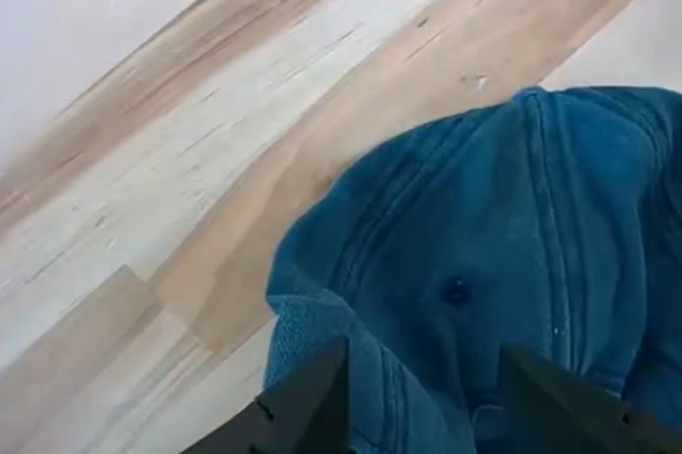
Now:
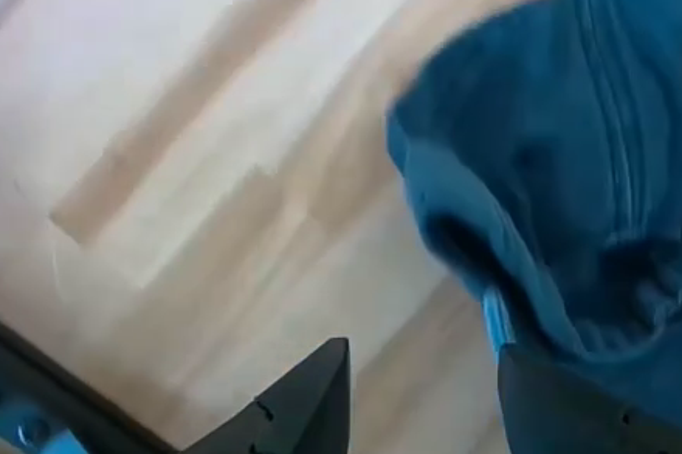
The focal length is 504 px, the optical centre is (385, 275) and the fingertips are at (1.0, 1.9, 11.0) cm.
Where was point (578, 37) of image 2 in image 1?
[526, 162]
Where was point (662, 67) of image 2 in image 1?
[616, 211]
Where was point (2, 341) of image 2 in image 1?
out of view
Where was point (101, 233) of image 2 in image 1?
out of view
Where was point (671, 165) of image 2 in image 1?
[616, 317]
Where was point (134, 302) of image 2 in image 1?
out of view
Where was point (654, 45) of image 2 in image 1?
[608, 186]
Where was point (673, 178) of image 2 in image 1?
[617, 331]
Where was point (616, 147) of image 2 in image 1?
[557, 295]
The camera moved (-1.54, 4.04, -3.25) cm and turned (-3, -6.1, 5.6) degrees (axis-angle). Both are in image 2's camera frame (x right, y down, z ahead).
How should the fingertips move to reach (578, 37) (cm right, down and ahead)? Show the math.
In image 1: (526, 162)
Lens distortion: small
Without the rotation = (526, 162) rotated by (3, 6.1, -5.6) degrees = (574, 113)
Disparity in y = 113 − 37 = 76 px
Pixels from centre = 113 − 275 = -162 px
Depth = (focal length × move down − pixels from centre × move ahead) ÷ disparity = (504 × 4.04 − (-162) × (-3.25)) ÷ 76 = (2036.16 − 526.5) ÷ 76 = 1509.66 ÷ 76 = 19.9 cm
Right of the camera = (x − centre x) × depth ÷ focal length = (578 − 385) × 19.9 ÷ 504 = 7.6 cm
Down from the camera = (y − centre y) × depth ÷ focal length = (37 − 275) × 19.9 ÷ 504 = -9.4 cm
Offset = (right, down, depth) − fingertips = (7.6, -9.4, 19.9) − (1.0, 1.9, 11.0) = (6.6, -11.3, 8.9) cm
Between the fingers? no
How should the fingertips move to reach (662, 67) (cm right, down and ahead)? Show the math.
In image 1: (616, 211)
Lens distortion: small
Without the rotation = (616, 211) rotated by (3, 6.1, -5.6) degrees = (678, 153)
Disparity in y = 153 − 67 = 86 px
Pixels from centre = 153 − 275 = -122 px
Depth = (focal length × move down − pixels from centre × move ahead) ÷ disparity = (504 × 4.04 − (-122) × (-3.25)) ÷ 86 = (2036.16 − 396.5) ÷ 86 = 1639.66 ÷ 86 = 19.1 cm
Right of the camera ≈ 10.6 cm
Down from the camera ≈ -8.0 cm
Offset = (right, down, depth) − fingertips = (10.6, -8.0, 19.1) − (1.0, 1.9, 11.0) = (9.6, -9.9, 8.1) cm
Between the fingers? no
